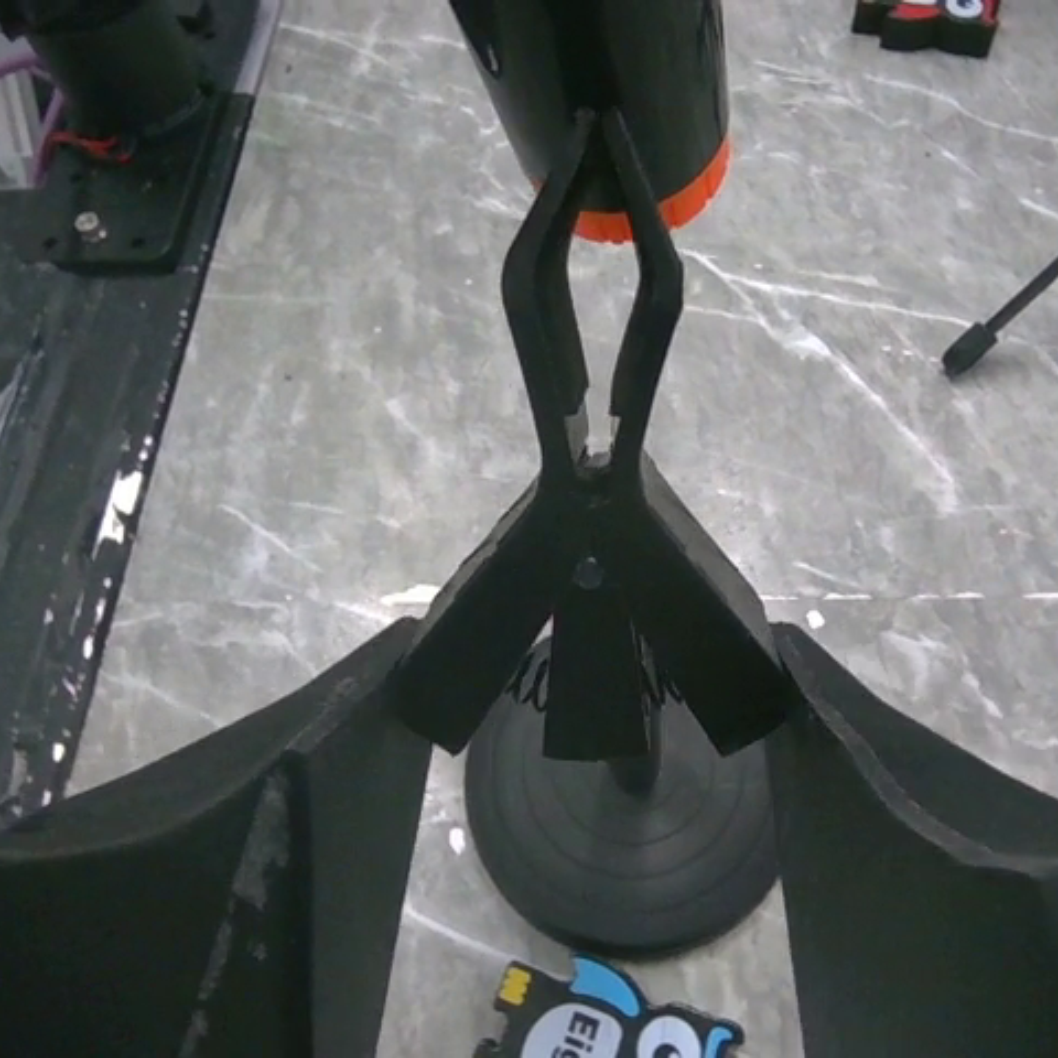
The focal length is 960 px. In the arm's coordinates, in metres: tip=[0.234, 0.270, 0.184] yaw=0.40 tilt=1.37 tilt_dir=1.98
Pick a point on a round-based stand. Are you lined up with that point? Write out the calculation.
Round-based stand: pixel (631, 860)
Going straight down, the gripper lands at: (595, 644)
Gap right in the image ≈ 0.002 m
Gap up in the image ≈ -0.006 m
Image right, in the arm's axes = (cos(yaw), sin(yaw)) = (cos(0.40), sin(0.40)) = (0.921, 0.389)
Image up, in the arm's axes = (-sin(yaw), cos(yaw)) = (-0.389, 0.921)
Move = gap right · image right + gap up · image up = 0.002 · (0.921, 0.389) + (-0.006) · (-0.389, 0.921) = (0.004, -0.005) m
Target = tip + move = (0.234, 0.270) + (0.004, -0.005) = (0.238, 0.265) m
Distance to move = √(0.004² + (-0.005)²) = 0.006 m
Lined up (within 0.02 m)? 0.006 < 0.02, so yes
